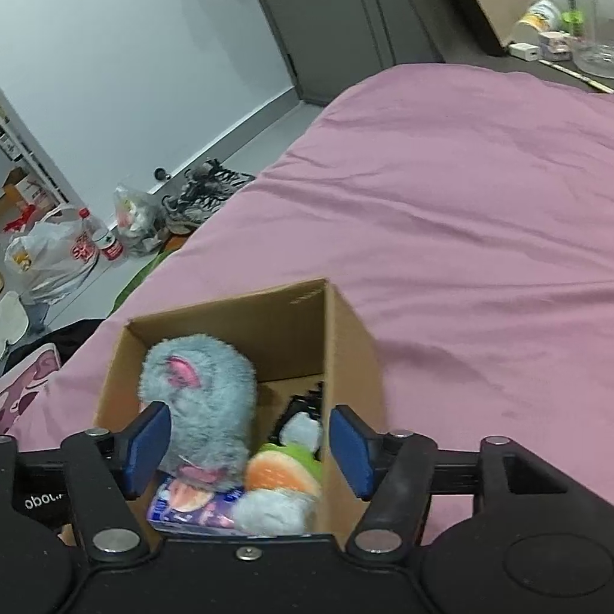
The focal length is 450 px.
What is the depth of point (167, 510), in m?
0.257
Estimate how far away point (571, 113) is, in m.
0.349
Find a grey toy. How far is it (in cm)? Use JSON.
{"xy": [200, 375], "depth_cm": 26.2}
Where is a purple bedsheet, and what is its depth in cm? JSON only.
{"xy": [516, 232], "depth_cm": 30.2}
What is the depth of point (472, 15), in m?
0.529
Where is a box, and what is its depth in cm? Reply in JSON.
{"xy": [300, 335], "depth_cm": 27.3}
